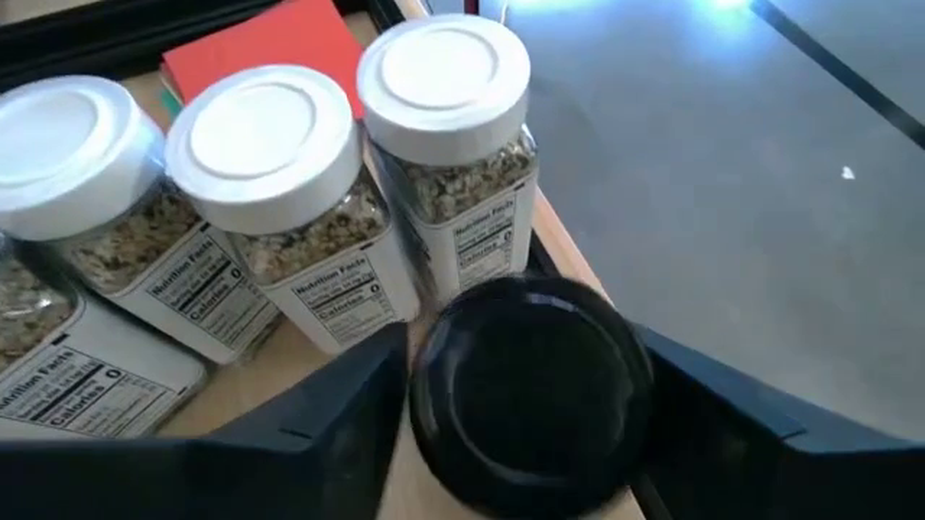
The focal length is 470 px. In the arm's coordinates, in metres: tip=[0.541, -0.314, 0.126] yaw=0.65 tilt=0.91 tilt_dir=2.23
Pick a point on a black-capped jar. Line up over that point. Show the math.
Black-capped jar: pixel (528, 390)
Where the gripper would land: (516, 340)
Gap right in the picture ≈ 0.000 m
Gap up in the picture ≈ -0.019 m
Picture right, in the arm's axes = (cos(yaw), sin(yaw)) = (cos(0.65), sin(0.65)) = (0.796, 0.605)
Picture up, in the arm's axes = (-sin(yaw), cos(yaw)) = (-0.605, 0.796)
Move = gap right × picture right + gap up × picture up = 0.000 × (0.796, 0.605) + (-0.019) × (-0.605, 0.796) = (0.011, -0.015) m
New position = tip + move = (0.541, -0.314) + (0.011, -0.015) = (0.552, -0.329) m
Distance to move = √(0.011² + (-0.015)²) = 0.019 m
Lined up before moving (within 0.02 m)? 0.019 < 0.02, so yes
